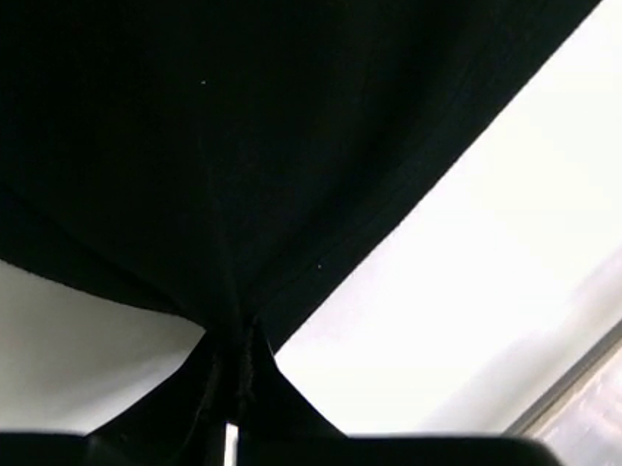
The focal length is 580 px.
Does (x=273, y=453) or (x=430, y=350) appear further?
(x=430, y=350)

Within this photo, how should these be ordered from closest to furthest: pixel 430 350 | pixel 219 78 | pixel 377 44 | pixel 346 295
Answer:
pixel 219 78 → pixel 377 44 → pixel 346 295 → pixel 430 350

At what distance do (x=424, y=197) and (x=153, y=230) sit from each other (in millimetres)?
83

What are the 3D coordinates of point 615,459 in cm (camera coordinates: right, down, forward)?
(27.4, 20.5, 53.2)

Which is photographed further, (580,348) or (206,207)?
(580,348)

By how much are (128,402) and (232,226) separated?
55 millimetres

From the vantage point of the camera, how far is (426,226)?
0.18 m

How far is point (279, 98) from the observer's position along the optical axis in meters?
0.12

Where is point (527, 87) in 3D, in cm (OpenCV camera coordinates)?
(6.1, -4.1, 17.1)

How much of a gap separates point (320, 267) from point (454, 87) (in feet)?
0.19

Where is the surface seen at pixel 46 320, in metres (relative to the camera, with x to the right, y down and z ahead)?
(-0.056, 0.018, 0.116)

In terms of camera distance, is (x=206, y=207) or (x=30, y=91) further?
(x=206, y=207)

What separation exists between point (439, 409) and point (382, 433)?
0.03m

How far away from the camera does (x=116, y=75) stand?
10.0 centimetres

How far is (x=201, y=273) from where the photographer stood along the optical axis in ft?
0.43

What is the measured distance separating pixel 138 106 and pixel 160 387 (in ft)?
0.17

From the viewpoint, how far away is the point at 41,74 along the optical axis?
92mm

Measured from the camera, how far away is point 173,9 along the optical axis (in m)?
0.10

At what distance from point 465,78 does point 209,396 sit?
106 mm

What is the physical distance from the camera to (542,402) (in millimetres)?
328

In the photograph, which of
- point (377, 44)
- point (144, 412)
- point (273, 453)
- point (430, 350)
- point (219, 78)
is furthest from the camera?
point (430, 350)

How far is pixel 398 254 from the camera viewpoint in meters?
0.18

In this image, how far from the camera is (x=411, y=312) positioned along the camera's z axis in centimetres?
20.0
